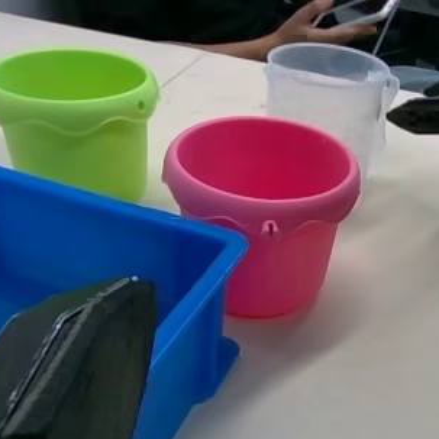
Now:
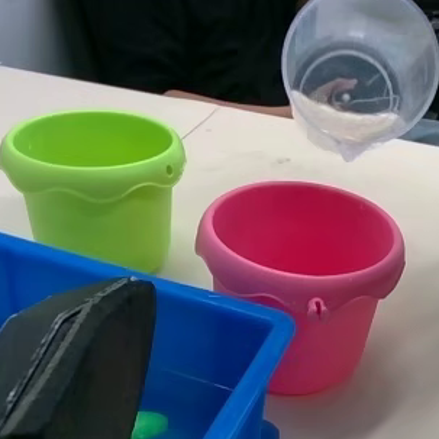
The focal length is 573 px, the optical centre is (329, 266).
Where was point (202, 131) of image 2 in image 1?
[186, 75]
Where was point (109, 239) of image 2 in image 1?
[85, 172]
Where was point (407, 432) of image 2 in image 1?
[363, 352]
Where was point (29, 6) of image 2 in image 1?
out of view
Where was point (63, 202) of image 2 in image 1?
[37, 133]
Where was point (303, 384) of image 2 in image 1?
[265, 306]
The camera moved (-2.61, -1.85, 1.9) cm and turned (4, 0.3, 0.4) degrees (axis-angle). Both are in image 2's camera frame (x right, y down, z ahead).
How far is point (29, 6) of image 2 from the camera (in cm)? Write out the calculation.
In image 1: out of view, so can't triangulate
Estimated depth ≈ 84.7 cm
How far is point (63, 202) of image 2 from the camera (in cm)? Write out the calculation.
In image 1: (37, 133)
Lens distortion: small
Without the rotation = (37, 133) rotated by (-4, -0.3, -0.4) degrees = (36, 176)
Parallax in x = 36 - 63 = -27 px
Pixels from centre = 36 - 329 = -293 px
Depth = (focal length * move right - pixels from centre * move ahead) / parallax = (573 * (-2.61) - (-293) * 1.9) / (-27) = (-1495.53 - (-556.7)) / (-27) = -938.83 / (-27) = 34.8 cm
